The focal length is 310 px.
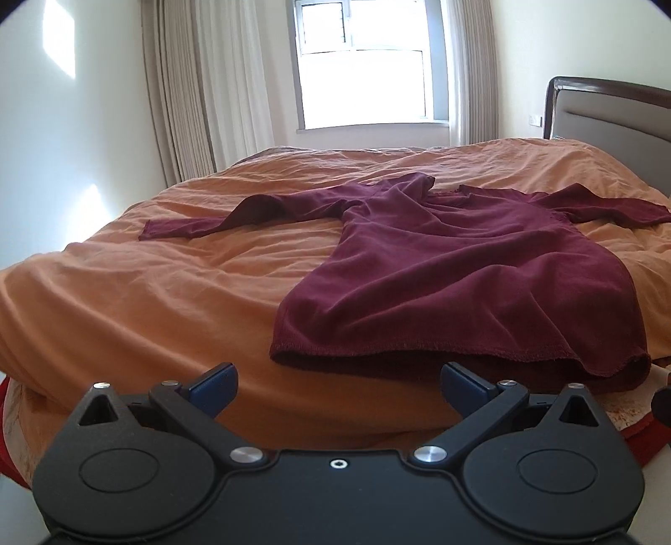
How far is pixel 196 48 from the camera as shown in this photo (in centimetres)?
199.7

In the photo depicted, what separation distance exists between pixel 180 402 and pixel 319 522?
0.190 ft

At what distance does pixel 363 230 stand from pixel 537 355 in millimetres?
245

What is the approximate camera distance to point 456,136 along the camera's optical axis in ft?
8.382

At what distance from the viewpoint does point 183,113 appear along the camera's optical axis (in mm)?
2297

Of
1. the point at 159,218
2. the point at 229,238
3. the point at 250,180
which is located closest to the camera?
the point at 229,238

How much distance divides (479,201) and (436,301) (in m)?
0.404

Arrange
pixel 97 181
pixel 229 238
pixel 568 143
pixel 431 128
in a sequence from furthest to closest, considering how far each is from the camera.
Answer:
pixel 431 128, pixel 97 181, pixel 568 143, pixel 229 238

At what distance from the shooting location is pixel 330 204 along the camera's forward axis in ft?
1.710

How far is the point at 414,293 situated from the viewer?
0.801 feet

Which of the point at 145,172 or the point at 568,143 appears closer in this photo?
the point at 568,143

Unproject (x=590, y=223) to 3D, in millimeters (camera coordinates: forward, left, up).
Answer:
(421, -451, 120)

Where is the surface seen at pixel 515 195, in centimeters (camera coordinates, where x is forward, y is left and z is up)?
(54.7, -35.8, 19.1)

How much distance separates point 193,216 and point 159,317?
1.269ft

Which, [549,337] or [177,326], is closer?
[549,337]

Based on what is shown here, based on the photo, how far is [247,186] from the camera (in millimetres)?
702

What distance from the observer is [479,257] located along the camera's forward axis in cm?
29.2

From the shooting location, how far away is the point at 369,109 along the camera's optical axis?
118.09 inches

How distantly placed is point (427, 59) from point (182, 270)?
359.6 cm

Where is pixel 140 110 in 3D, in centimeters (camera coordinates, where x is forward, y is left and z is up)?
(202.6, 178.1, 160.3)

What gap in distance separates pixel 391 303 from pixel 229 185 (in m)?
0.633

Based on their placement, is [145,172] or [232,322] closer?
[232,322]

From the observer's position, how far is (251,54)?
2080 millimetres
